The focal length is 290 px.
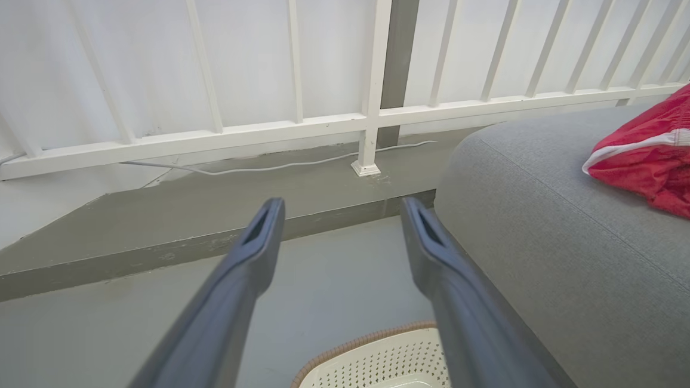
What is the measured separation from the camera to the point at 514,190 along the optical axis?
493 mm

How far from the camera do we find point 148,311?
1.904ft

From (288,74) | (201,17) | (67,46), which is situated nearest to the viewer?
(67,46)

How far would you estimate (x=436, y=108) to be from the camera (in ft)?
2.77

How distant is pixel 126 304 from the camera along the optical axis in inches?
23.19

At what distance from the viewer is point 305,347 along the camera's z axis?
55.1 centimetres

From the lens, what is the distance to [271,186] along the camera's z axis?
819 mm

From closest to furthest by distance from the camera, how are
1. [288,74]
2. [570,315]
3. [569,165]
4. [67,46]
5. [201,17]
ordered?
[570,315], [569,165], [67,46], [201,17], [288,74]

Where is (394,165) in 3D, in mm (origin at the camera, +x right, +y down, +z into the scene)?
(158, -93, 934)

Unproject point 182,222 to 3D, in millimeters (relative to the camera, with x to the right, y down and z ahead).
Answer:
(-396, 69, 689)

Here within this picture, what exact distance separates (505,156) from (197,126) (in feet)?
2.72

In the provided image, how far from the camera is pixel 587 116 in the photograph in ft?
1.98

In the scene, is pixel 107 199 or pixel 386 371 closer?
pixel 386 371

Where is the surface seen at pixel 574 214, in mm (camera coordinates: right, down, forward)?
(327, 29, 419)

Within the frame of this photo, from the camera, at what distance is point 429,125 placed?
3.673 ft

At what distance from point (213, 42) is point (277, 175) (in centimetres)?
40.1

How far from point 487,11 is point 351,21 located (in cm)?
46.8

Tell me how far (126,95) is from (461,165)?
2.798 ft

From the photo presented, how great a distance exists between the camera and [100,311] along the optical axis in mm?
571

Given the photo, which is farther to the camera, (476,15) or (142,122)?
(476,15)

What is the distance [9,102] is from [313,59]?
2.342 feet

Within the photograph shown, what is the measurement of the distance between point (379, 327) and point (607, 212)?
0.42m

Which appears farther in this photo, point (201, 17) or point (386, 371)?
point (201, 17)
